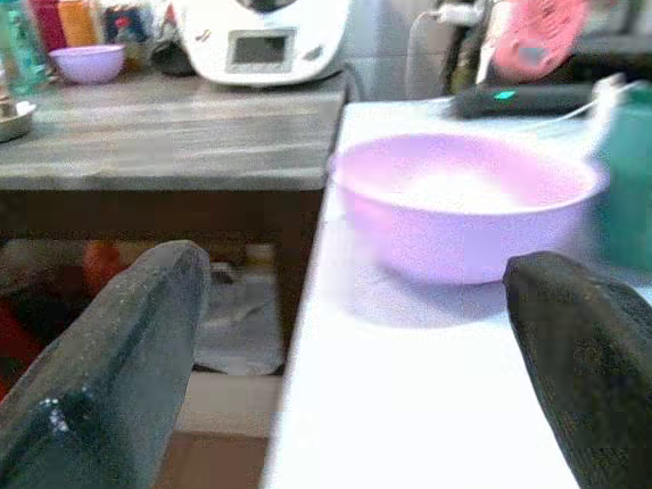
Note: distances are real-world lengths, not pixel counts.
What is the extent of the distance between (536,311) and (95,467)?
7.8 cm

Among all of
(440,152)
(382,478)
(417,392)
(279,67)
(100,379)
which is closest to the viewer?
(100,379)

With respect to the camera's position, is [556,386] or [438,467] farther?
[438,467]

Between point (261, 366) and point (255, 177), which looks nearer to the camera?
point (255, 177)

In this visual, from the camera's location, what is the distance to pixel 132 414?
0.065 m

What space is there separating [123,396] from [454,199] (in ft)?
0.924

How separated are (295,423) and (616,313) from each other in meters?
0.146

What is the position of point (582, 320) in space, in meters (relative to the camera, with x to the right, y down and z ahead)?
(0.041, 0.012, 0.074)

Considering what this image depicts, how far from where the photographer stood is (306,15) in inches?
30.63

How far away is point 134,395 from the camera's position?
0.215ft

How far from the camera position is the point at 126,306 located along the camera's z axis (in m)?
0.069

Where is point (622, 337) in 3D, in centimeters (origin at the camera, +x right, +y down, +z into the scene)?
(4.2, 1.3, 6.6)

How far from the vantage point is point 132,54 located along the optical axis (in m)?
1.006

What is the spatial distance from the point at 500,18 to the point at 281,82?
0.345 meters

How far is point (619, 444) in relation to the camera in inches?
2.58

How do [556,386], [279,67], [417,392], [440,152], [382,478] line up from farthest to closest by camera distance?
[279,67]
[440,152]
[417,392]
[382,478]
[556,386]

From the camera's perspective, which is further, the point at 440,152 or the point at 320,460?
the point at 440,152

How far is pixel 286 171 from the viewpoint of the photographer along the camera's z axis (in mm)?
443

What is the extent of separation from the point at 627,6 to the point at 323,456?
0.776m

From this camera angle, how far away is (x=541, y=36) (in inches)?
24.27

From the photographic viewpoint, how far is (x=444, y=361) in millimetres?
215

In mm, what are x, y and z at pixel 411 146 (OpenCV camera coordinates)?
(58, -67, 312)

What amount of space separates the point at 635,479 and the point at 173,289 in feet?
0.243
